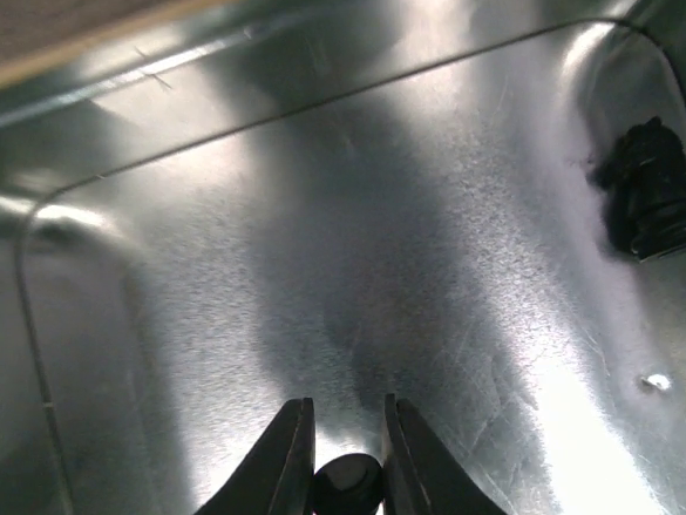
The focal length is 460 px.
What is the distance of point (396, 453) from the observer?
0.071 metres

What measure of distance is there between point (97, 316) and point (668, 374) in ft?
0.489

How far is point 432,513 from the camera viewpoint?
54 mm

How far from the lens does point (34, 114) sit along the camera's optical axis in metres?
0.085

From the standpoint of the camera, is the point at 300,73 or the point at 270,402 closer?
the point at 300,73

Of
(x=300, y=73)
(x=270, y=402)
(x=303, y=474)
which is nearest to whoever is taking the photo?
(x=303, y=474)

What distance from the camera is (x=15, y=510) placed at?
129 millimetres

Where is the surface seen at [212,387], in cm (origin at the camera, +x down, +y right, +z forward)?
(3.5, -3.5, 12.3)

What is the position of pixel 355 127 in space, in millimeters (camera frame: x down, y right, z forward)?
(-34, 3, 120)

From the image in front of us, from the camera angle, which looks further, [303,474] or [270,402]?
[270,402]

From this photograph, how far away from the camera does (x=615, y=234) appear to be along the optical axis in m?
0.111

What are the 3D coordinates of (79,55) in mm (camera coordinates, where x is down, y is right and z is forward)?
(-34, -44, 75)

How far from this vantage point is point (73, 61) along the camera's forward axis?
0.076m

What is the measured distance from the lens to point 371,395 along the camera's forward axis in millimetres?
117

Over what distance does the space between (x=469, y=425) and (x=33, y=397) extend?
0.122m

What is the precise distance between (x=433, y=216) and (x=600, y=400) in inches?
2.39

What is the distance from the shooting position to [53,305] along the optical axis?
0.424 ft

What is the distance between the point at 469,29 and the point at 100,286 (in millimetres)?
117

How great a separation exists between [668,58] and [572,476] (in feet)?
0.341

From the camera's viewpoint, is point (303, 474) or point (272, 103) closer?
point (303, 474)

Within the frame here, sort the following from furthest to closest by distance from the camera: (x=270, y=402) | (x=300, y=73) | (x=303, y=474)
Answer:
(x=270, y=402) → (x=300, y=73) → (x=303, y=474)

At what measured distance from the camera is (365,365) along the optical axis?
4.64 inches

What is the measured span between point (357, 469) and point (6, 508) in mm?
110
